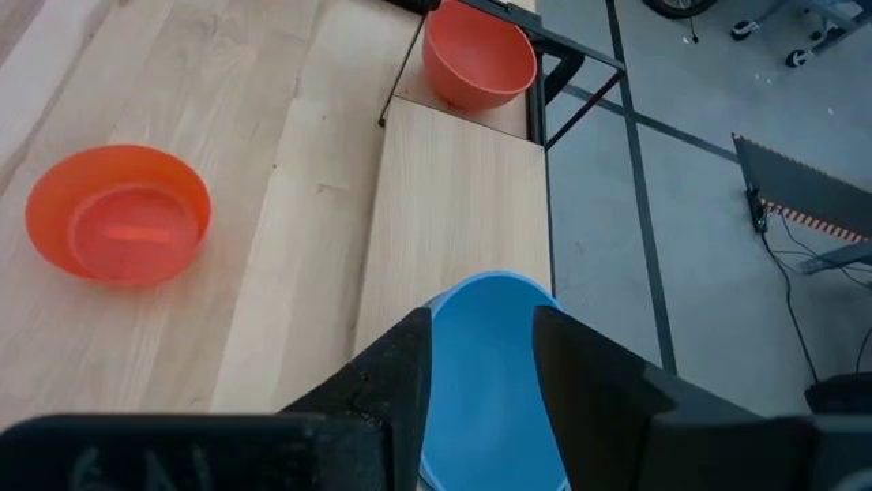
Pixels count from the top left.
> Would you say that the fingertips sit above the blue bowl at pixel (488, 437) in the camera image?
Yes.
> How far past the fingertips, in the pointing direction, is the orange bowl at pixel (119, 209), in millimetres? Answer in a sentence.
The approach depth from the fingertips to the orange bowl at pixel (119, 209) is about 264 millimetres.
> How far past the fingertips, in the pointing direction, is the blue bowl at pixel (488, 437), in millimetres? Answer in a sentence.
The approach depth from the fingertips to the blue bowl at pixel (488, 437) is about 169 millimetres.
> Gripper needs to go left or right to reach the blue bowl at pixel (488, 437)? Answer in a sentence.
The blue bowl at pixel (488, 437) is positioned to the gripper's right.
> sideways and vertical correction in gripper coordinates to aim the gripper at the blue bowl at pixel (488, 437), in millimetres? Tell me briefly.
Go 28 millimetres right and 198 millimetres down.
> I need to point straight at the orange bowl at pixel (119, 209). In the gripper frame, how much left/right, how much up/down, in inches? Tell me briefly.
Go 11.2 inches left and 1.7 inches down.
